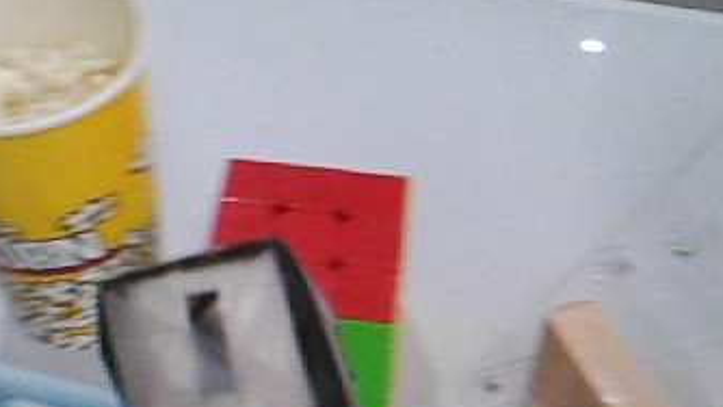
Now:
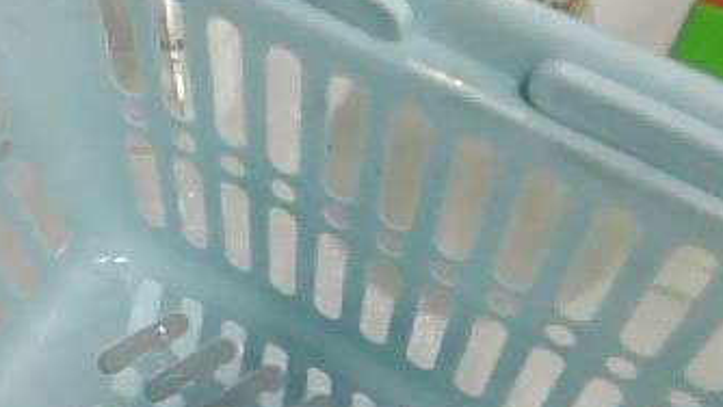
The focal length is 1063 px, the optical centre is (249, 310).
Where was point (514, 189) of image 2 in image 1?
out of view
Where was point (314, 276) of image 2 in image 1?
out of view
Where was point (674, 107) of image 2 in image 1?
out of view
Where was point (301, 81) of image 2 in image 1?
out of view
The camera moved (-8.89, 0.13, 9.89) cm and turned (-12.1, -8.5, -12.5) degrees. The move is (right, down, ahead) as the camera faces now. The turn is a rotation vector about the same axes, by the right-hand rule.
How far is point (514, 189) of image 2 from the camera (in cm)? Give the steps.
Match in image 1: out of view, so can't triangulate
Depth: about 26.9 cm
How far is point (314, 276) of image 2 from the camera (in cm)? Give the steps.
Match in image 1: out of view, so can't triangulate
Depth: about 36.8 cm
